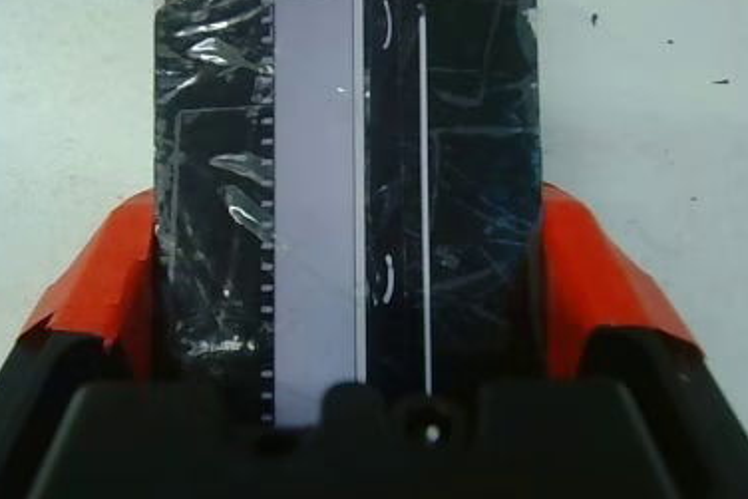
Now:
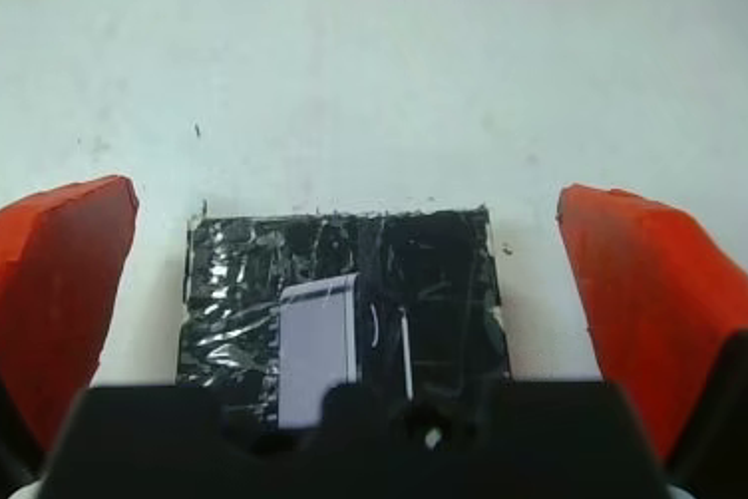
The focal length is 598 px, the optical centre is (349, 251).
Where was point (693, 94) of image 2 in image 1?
out of view
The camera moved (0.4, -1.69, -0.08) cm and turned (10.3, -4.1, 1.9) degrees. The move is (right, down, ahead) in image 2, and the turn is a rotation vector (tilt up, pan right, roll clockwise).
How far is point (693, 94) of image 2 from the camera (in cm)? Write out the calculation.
In image 1: out of view, so can't triangulate
Estimated depth: about 14.6 cm
